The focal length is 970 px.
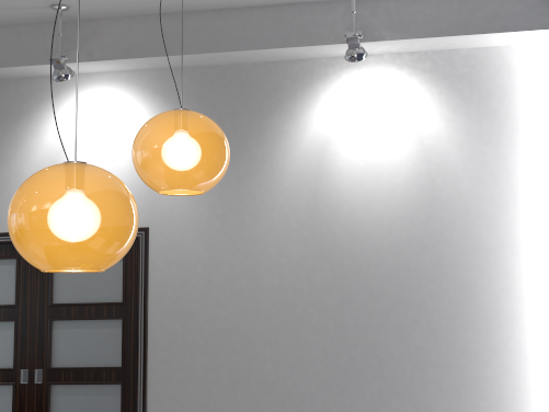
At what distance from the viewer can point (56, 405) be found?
7.05 meters

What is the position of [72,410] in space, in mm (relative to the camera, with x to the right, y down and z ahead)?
(-1405, 1435, 7011)

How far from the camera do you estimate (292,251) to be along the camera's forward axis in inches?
262

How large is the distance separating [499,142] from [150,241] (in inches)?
99.2

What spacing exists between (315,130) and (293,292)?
1.12m

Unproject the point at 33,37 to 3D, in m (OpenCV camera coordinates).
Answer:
(-1.69, -1.19, 7.06)

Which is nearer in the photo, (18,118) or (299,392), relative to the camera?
(299,392)

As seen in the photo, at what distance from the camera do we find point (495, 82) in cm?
640

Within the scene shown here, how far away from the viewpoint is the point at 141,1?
6539mm

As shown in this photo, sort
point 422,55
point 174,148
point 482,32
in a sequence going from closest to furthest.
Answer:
1. point 174,148
2. point 482,32
3. point 422,55

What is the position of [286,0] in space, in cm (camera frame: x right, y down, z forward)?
(8, -137, 647)

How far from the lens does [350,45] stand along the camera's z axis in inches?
239

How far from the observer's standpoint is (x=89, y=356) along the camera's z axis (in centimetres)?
703

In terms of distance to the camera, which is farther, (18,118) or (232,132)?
(18,118)

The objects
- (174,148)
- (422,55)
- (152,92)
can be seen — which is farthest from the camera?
(152,92)

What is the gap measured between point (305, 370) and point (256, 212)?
1.14 m

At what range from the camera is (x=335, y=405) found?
6.45m

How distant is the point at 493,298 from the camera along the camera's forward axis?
624 cm

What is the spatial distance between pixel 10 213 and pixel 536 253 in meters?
4.22

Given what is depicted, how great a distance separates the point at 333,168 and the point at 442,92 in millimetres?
900

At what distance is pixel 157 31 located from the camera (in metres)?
6.80

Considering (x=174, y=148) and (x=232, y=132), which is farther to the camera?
(x=232, y=132)

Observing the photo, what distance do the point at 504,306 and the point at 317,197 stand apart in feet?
4.79
